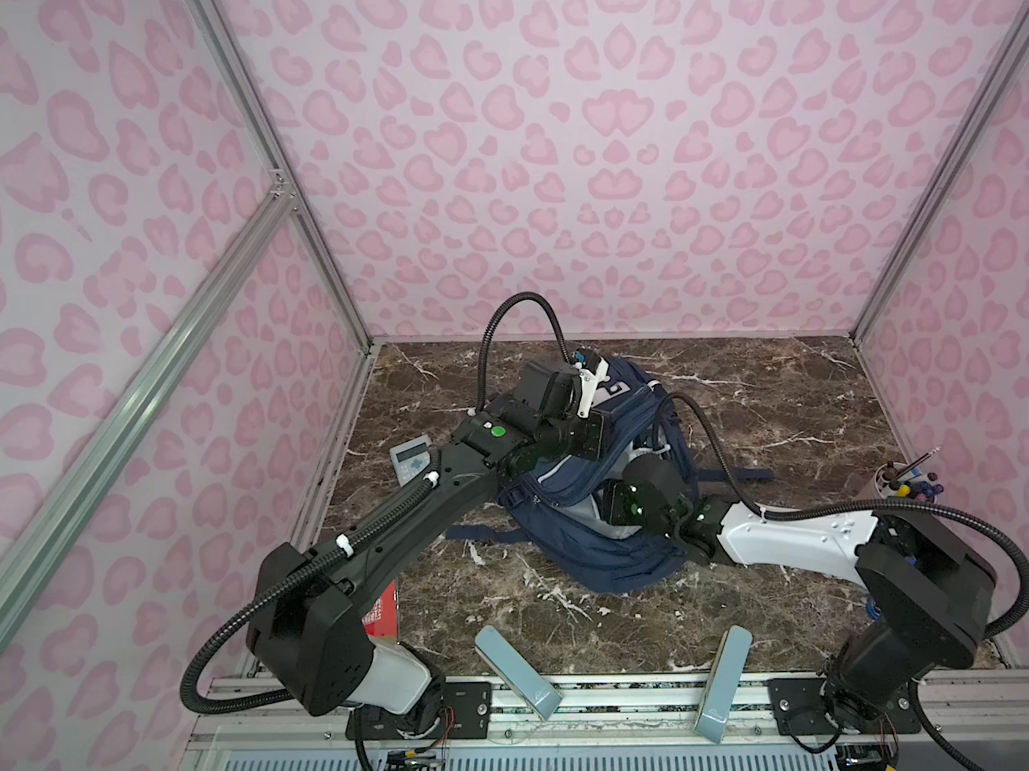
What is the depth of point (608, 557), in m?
0.81
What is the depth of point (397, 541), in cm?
46.5
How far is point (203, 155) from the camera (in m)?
0.77
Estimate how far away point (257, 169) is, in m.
0.90
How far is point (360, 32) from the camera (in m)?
0.80
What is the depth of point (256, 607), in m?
0.39
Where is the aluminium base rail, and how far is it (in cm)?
(652, 725), 73.6 cm
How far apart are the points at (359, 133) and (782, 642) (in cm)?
109.6
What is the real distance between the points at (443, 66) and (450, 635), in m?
0.91
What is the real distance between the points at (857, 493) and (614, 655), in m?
0.53
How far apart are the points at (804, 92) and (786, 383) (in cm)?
56.3
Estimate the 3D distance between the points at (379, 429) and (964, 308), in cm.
114.7
